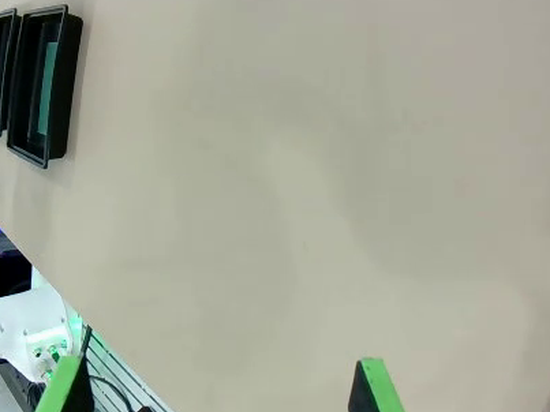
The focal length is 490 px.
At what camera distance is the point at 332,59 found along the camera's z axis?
0.293 meters

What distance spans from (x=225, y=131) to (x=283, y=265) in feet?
0.351

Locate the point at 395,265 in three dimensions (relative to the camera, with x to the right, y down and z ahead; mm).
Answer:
(69, 33, 271)

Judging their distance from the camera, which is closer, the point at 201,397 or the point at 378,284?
the point at 378,284

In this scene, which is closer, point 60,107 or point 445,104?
point 445,104

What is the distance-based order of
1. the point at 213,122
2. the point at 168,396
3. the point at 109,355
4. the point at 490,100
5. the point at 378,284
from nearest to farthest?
the point at 490,100 < the point at 378,284 < the point at 213,122 < the point at 168,396 < the point at 109,355

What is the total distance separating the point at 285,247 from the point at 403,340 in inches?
3.92

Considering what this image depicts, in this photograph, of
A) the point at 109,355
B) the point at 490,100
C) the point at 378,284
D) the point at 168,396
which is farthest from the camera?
the point at 109,355

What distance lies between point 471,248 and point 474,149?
0.167 feet

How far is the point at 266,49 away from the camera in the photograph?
0.327 metres

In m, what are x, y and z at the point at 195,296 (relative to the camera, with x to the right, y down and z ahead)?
(-0.063, 0.073, 0.386)

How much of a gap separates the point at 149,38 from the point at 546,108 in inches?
13.16

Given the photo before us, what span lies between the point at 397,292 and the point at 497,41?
14.7 cm

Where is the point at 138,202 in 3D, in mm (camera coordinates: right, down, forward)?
(-124, -4, 436)

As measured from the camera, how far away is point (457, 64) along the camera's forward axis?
24.0 centimetres

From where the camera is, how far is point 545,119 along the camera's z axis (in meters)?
0.212

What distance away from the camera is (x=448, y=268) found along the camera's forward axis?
25.0cm

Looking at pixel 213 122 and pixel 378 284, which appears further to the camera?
pixel 213 122

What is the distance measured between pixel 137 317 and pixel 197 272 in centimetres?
10.8

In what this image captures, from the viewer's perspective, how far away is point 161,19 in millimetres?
402

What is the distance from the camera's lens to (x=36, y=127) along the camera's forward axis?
0.589m

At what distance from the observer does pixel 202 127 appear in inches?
14.69

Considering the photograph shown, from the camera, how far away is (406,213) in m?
0.266
